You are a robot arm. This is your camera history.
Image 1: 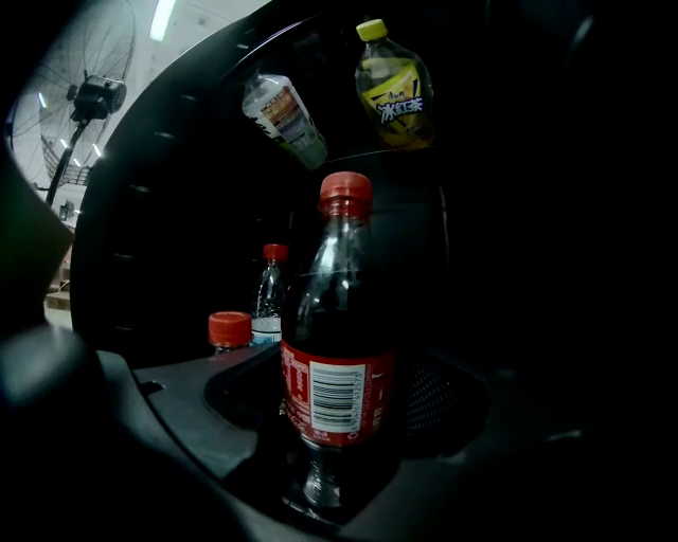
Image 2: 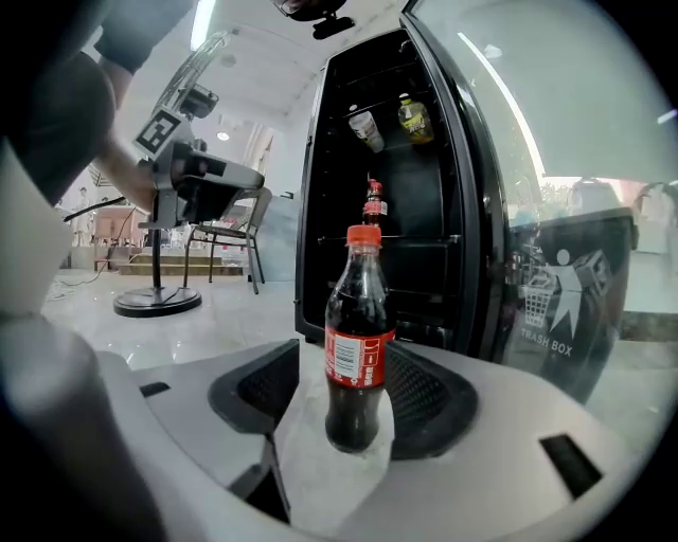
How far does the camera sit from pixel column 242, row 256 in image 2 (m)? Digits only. 1.839
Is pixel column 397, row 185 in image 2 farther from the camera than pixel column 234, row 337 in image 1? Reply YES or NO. YES
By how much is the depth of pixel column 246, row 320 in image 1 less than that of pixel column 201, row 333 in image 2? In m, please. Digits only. 0.255
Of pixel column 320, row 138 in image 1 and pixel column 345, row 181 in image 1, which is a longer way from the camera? pixel column 320, row 138 in image 1
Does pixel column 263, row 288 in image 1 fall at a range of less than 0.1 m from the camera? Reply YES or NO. NO
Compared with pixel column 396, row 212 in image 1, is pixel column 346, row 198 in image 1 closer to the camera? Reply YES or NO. YES
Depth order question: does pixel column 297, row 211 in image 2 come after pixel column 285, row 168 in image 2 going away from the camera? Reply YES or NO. NO
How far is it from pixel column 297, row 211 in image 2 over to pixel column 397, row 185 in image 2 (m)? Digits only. 1.297
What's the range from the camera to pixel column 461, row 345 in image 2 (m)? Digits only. 0.203
